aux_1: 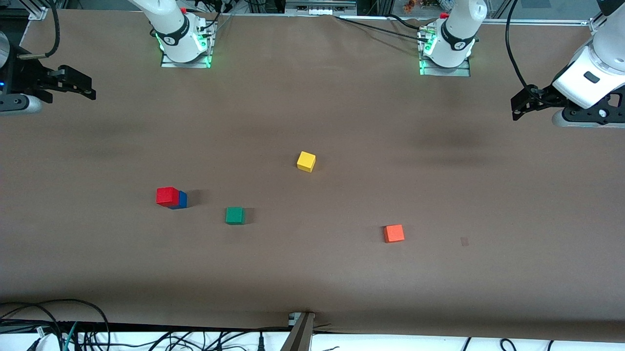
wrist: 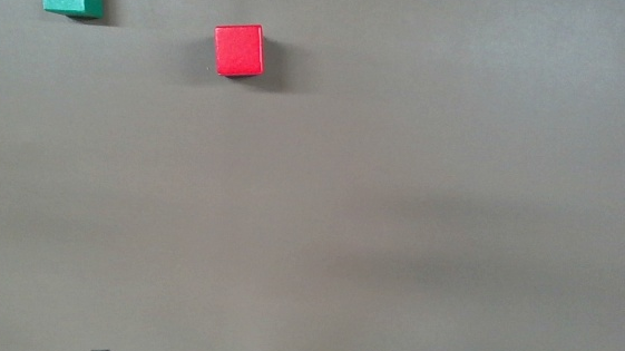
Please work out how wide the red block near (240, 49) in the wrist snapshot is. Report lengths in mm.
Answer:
Roughly 51 millimeters.
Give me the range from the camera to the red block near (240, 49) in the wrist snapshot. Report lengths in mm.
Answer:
Roughly 457 millimeters.
